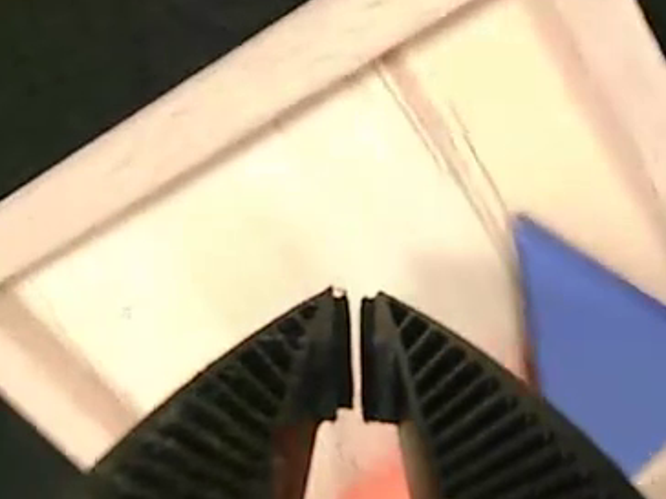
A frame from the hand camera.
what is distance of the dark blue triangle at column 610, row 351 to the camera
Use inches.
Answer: 5.5 in from the camera.
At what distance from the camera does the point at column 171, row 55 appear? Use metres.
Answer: Approximately 0.130 m.
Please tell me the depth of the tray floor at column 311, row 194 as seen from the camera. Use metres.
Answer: 0.137 m.
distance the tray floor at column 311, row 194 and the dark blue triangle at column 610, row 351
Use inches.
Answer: It's about 2.2 in.
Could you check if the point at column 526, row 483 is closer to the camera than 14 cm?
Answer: Yes
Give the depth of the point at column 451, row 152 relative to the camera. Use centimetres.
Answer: About 13.1 cm from the camera.
